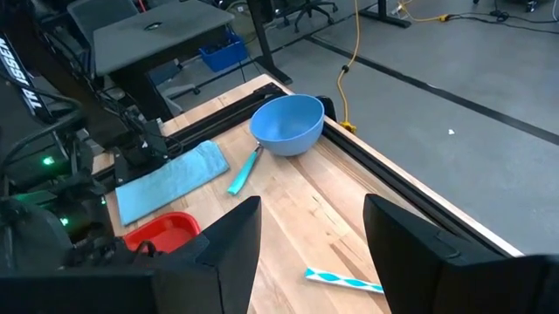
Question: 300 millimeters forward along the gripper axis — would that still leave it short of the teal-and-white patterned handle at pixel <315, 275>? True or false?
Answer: false

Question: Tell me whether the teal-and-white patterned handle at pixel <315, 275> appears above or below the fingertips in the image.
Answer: below

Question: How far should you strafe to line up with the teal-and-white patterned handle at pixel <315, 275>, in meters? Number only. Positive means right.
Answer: +0.031

